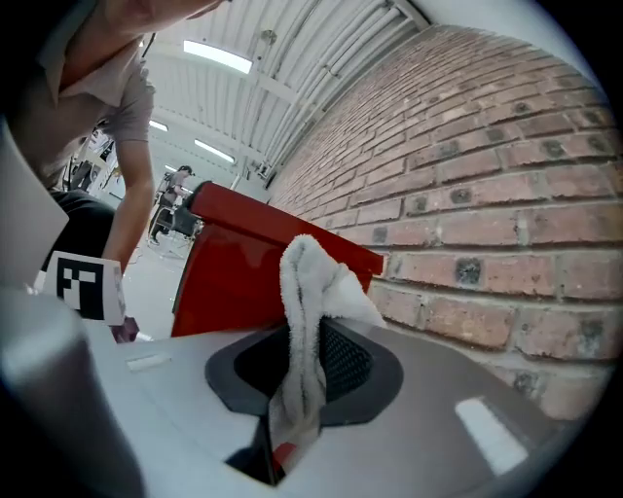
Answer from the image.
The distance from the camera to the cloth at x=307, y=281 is 10 cm.
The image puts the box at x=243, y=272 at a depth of 10 cm.
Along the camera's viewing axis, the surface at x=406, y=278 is 21 cm out.
